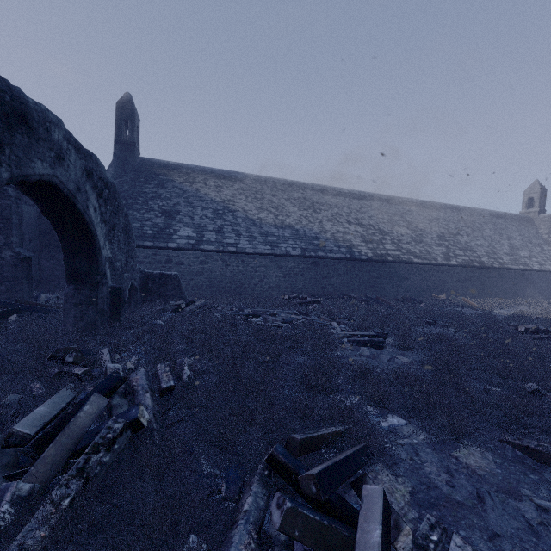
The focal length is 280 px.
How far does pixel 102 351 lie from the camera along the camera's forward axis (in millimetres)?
5684

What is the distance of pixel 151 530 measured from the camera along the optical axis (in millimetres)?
2199

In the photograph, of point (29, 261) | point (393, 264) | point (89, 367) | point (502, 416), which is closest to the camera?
point (502, 416)

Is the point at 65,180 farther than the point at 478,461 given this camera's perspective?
Yes

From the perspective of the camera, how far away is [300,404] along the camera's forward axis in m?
4.32

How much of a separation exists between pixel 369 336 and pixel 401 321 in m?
1.76

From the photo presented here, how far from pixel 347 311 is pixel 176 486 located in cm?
1131

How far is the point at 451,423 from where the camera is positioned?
3.95 m

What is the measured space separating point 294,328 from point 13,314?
854cm

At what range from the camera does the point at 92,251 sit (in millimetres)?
6992

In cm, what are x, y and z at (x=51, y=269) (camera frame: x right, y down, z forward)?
(-1058, -30, 1300)

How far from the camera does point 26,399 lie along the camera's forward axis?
12.9 ft

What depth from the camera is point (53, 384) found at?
13.4 feet

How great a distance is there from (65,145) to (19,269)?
6363 mm

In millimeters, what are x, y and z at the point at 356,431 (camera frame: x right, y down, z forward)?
(1118, 2148, 3787)

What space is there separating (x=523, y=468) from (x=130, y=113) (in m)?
23.5

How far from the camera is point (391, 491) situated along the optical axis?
9.63ft

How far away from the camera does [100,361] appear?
16.9 feet

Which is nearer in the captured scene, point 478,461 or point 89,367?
point 478,461

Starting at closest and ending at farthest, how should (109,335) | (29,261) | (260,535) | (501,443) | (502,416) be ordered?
(260,535), (501,443), (502,416), (109,335), (29,261)

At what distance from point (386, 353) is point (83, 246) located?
8.43m

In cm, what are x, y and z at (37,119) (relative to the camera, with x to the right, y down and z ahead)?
(-379, -249, 439)

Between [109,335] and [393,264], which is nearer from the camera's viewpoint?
[109,335]
